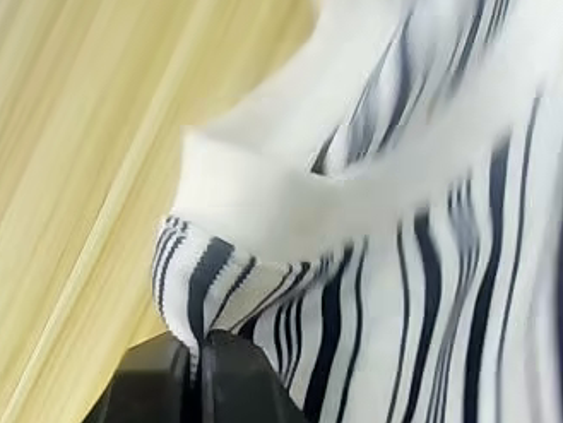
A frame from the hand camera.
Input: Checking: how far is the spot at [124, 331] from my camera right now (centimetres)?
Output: 23 centimetres
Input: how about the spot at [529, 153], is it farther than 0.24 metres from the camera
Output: no
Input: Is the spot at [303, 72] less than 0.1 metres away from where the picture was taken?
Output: no
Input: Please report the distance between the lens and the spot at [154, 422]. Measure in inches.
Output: 2 inches
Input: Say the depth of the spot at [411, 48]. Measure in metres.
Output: 0.18 metres
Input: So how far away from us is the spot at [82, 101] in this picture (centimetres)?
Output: 36 centimetres
